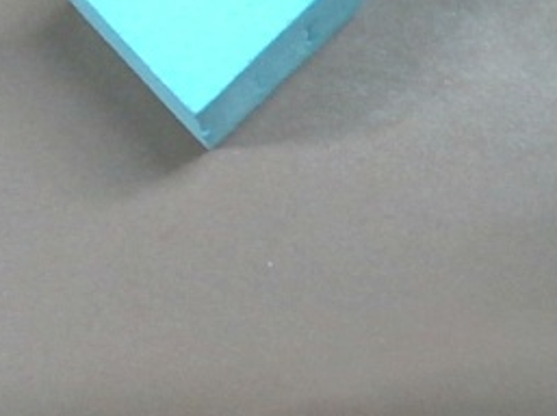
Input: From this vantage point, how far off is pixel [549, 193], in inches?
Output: 9.6
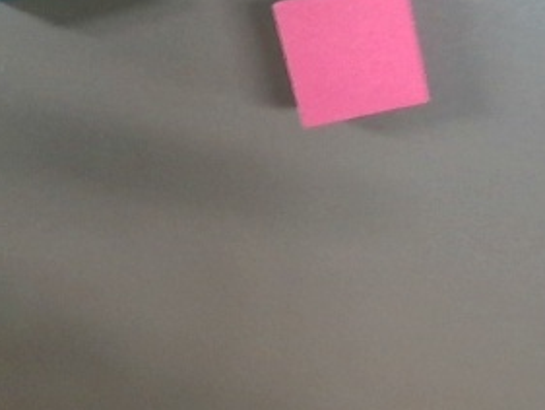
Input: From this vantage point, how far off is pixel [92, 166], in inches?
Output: 17.0
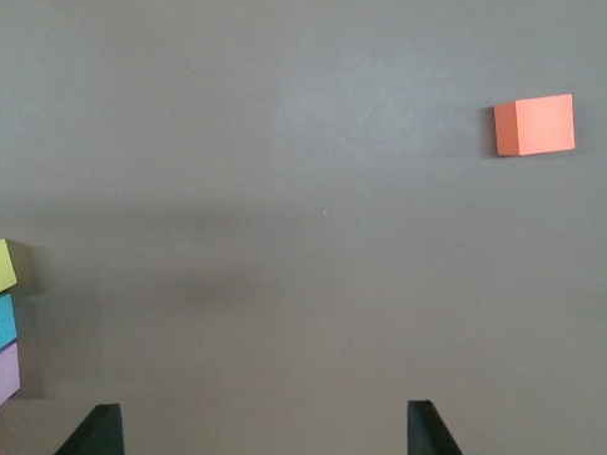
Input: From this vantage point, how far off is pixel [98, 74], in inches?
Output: 22.3
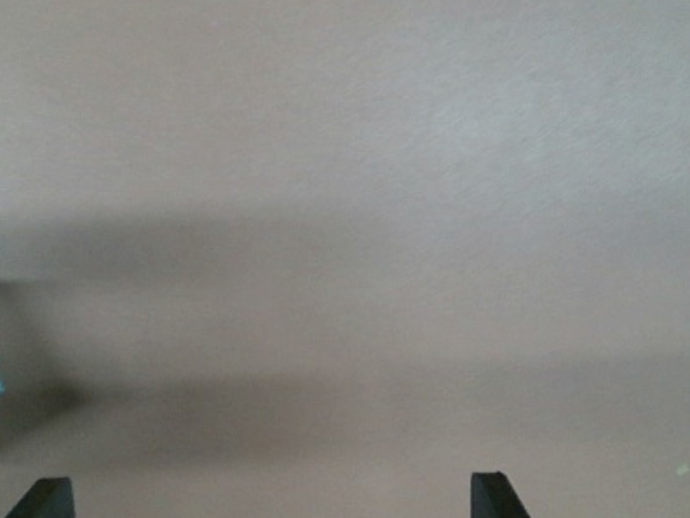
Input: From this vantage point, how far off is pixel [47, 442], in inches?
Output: 11.5
